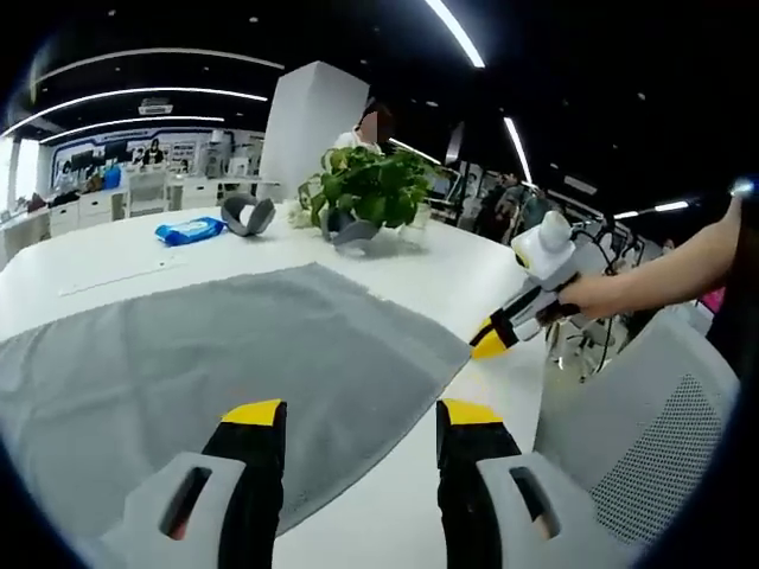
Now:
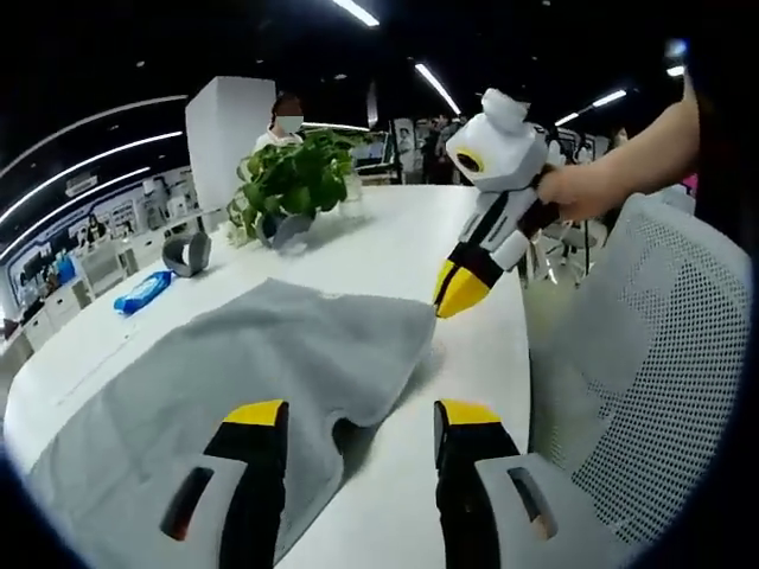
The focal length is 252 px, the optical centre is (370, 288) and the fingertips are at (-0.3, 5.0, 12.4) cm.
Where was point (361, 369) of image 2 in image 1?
[394, 378]
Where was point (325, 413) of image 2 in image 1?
[353, 406]
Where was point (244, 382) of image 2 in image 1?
[280, 352]
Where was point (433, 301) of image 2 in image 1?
[468, 341]
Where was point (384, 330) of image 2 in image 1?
[421, 347]
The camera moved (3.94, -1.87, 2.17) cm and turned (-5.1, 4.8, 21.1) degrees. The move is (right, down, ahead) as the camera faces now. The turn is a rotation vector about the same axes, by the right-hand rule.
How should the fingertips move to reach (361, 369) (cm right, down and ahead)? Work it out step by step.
Same point in image 1: (394, 378)
Lens distortion: too large to triangulate
Estimated depth ≈ 23.1 cm
Right of the camera ≈ -0.9 cm
Down from the camera ≈ 7.7 cm
From the fingertips = (right, down, depth) − fingertips = (-0.9, 7.7, 23.1) − (-0.3, 5.0, 12.4) = (-0.6, 2.7, 10.7) cm
Would the fingertips close on that exact spot? no
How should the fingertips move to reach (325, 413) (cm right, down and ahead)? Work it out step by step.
Same point in image 1: (353, 406)
Lens distortion: too large to triangulate
Estimated depth ≈ 18.8 cm
Right of the camera ≈ -3.7 cm
Down from the camera ≈ 10.3 cm
From the fingertips = (right, down, depth) − fingertips = (-3.7, 10.3, 18.8) − (-0.3, 5.0, 12.4) = (-3.4, 5.3, 6.4) cm
Would the fingertips close on that exact spot? no
